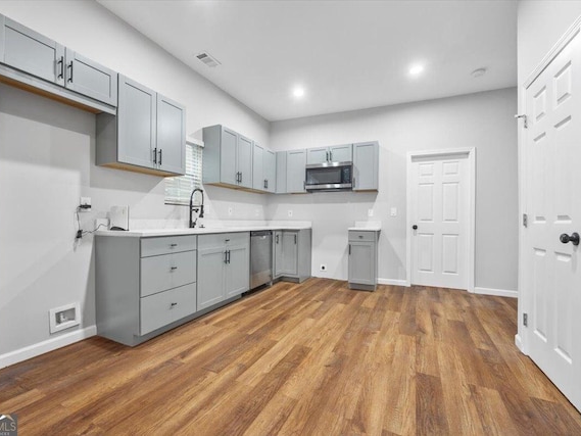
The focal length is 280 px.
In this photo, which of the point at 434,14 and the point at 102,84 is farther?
the point at 434,14

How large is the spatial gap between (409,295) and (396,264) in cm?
68

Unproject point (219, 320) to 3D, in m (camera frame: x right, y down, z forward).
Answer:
(-0.75, 1.06, 2.84)

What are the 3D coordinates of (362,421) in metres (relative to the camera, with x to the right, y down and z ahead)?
(0.37, 1.06, 1.46)

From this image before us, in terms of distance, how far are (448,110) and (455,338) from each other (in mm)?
3414

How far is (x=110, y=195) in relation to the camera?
254 cm

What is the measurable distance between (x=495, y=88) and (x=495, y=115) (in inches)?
15.3

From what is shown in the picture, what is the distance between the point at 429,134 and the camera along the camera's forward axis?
14.6 feet

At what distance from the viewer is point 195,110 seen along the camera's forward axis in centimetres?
360

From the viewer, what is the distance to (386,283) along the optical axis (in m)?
4.61

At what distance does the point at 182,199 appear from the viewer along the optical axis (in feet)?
11.1

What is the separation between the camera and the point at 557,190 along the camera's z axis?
1856 millimetres

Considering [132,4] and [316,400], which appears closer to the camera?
[316,400]

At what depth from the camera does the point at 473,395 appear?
170 cm

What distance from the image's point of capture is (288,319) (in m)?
2.92

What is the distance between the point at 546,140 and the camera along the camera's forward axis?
6.56ft

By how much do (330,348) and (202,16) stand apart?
10.6 ft

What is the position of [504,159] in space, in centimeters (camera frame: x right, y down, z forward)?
(302, -82, 406)

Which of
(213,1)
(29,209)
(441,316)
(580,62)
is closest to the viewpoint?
(580,62)

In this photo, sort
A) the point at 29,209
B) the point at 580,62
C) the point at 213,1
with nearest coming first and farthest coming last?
the point at 580,62 → the point at 29,209 → the point at 213,1

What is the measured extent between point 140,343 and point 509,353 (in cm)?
297

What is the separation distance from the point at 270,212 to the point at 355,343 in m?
3.43

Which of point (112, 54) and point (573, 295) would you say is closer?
point (573, 295)
